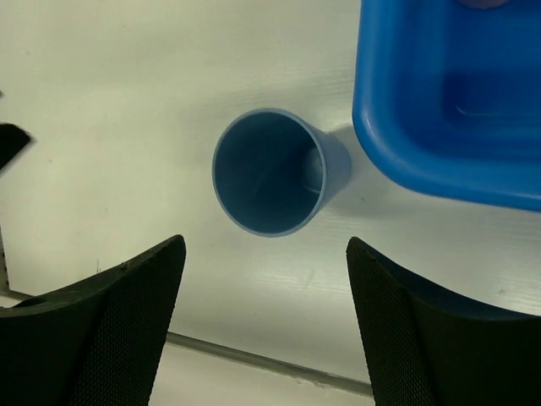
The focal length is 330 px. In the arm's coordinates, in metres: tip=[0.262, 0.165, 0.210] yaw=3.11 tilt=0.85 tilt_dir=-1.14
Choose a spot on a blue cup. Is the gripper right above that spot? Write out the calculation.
Blue cup: at (270, 174)
Spot straight below the gripper: (364, 197)
Gap right in the image ≈ -0.073 m
Gap up in the image ≈ 0.023 m
Image right, in the arm's axes = (cos(yaw), sin(yaw)) = (cos(3.11), sin(3.11)) = (-1.000, 0.032)
Image up, in the arm's axes = (-sin(yaw), cos(yaw)) = (-0.032, -1.000)
Move = gap right · image right + gap up · image up = -0.073 · (-1.000, 0.032) + 0.023 · (-0.032, -1.000) = (0.072, -0.025) m
New position = tip + move = (0.262, 0.165) + (0.072, -0.025) = (0.334, 0.140) m
Distance to move = √(0.072² + (-0.025)²) = 0.076 m
Lined up (within 0.02 m)? 0.076 ≥ 0.02, so no
